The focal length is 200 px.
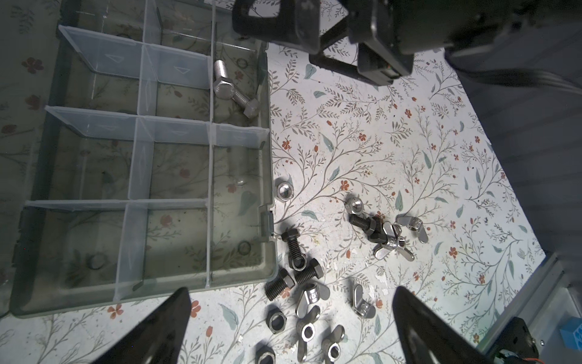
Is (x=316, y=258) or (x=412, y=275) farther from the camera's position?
(x=412, y=275)

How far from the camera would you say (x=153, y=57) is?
0.216 metres

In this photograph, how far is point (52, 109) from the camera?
16.8 cm

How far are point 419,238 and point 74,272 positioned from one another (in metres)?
0.432

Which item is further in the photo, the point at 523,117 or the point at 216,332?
the point at 523,117

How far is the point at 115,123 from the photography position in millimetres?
192

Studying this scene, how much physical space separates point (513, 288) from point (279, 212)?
484 millimetres

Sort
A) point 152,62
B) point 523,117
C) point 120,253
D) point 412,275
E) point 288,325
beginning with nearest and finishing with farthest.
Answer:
point 120,253 → point 152,62 → point 288,325 → point 412,275 → point 523,117

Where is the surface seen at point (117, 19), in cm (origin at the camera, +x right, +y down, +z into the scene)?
(-21.3, -18.6, 25.0)

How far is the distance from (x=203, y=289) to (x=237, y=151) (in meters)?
0.154

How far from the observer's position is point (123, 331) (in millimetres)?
197

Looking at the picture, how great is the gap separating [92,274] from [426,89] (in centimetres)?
59.4

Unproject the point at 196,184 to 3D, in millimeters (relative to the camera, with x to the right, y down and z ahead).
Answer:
(-113, 3, 244)

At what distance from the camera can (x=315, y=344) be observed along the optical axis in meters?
0.254

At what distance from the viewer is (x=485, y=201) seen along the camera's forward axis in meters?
0.418

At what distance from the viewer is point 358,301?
269 mm

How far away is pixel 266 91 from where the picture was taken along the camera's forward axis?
248mm
